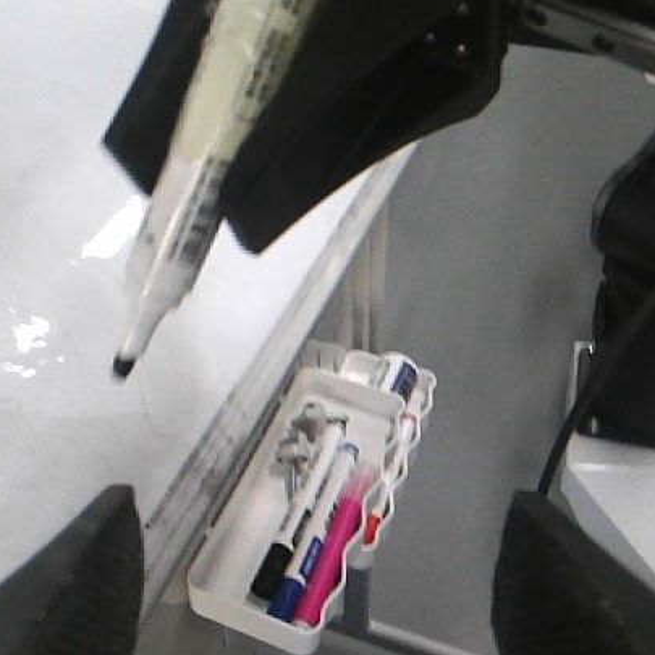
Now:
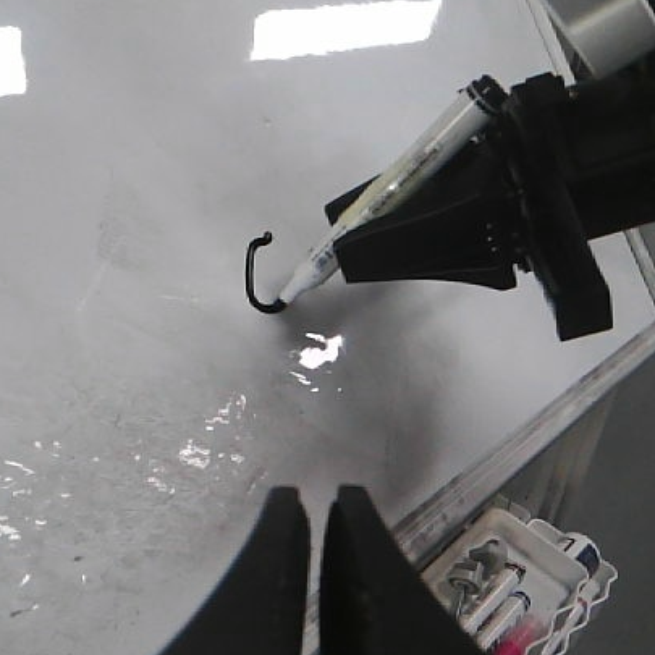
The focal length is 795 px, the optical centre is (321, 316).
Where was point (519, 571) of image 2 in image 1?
[342, 423]
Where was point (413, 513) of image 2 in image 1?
[194, 452]
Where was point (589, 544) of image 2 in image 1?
[404, 361]
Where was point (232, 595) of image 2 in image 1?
on the gripper
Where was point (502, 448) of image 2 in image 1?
[275, 337]
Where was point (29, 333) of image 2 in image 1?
out of view
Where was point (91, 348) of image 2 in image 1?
out of view
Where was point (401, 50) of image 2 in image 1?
out of view
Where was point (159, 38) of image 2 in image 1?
out of view
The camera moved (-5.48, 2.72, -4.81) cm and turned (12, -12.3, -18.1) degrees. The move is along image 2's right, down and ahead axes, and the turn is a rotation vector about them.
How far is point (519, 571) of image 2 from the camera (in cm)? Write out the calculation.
In image 1: (342, 423)
Lens distortion: small
Corrected for the turn = (342, 423) rotated by (-12, 12.3, 18.1) degrees = (455, 632)
Parallax in x = 455 − 519 = -64 px
Pixels from centre = 455 − 321 = 134 px
Depth = (focal length × move right − pixels from centre × move ahead) ÷ parallax = (795 × (-5.48) − 134 × (-4.81)) ÷ (-64) = (-4356.6 − (-644.54)) ÷ (-64) = -3712.06 ÷ (-64) = 58.0 cm
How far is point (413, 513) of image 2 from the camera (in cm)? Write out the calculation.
In image 1: (194, 452)
Lens distortion: small
Corrected for the turn = (194, 452) rotated by (-12, 12.3, 18.1) degrees = (297, 604)
Parallax in x = 297 − 413 = -116 px
Pixels from centre = 297 − 321 = -24 px
Depth = (focal length × move right − pixels from centre × move ahead) ÷ parallax = (795 × (-5.48) − (-24) × (-4.81)) ÷ (-116) = (-4356.6 − 115.44) ÷ (-116) = -4472.04 ÷ (-116) = 38.6 cm
